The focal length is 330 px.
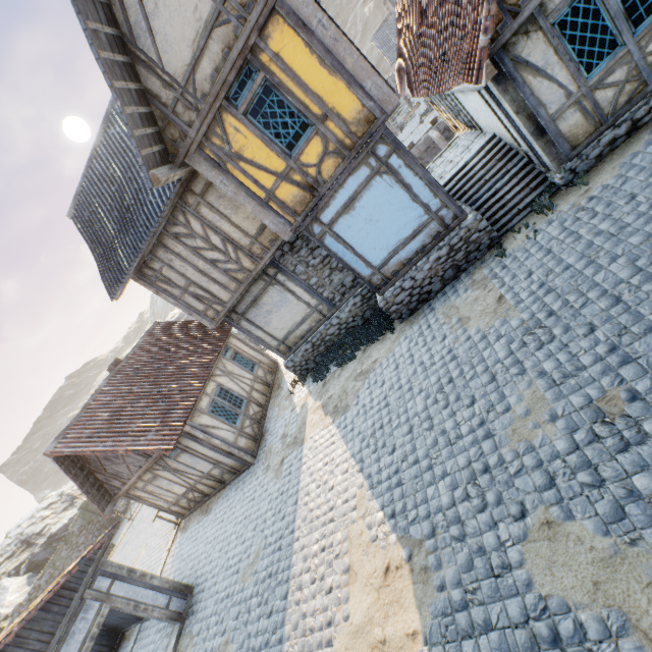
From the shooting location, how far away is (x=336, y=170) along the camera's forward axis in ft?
25.1

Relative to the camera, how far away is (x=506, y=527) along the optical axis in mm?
4480

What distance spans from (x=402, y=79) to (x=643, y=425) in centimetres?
1224

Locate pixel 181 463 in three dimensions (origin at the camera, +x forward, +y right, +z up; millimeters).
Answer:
(12258, -5420, -5152)

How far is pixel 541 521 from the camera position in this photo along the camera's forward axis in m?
4.21

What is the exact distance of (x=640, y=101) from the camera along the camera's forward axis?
21.3ft

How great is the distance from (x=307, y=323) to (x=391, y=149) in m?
6.39

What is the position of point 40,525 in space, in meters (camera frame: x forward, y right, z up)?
(29.33, -25.71, -17.92)

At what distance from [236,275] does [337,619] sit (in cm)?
867

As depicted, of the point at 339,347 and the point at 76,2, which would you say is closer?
the point at 76,2

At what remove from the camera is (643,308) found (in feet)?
15.4

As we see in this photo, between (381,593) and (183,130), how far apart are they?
32.2ft

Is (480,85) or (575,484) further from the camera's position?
(480,85)

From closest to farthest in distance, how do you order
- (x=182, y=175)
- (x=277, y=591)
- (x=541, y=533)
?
(x=541, y=533) → (x=277, y=591) → (x=182, y=175)

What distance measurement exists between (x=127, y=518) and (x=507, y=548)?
87.2ft

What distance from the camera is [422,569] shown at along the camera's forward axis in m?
5.06

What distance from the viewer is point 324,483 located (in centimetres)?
820

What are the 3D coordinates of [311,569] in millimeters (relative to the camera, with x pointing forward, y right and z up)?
(6895, -312, -5160)

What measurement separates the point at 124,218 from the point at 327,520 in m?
10.0

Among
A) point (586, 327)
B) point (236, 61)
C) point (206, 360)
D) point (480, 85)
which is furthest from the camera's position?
point (206, 360)

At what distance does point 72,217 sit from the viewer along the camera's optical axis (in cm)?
1138

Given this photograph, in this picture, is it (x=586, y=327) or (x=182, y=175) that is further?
(x=182, y=175)

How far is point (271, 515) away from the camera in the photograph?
9266 millimetres
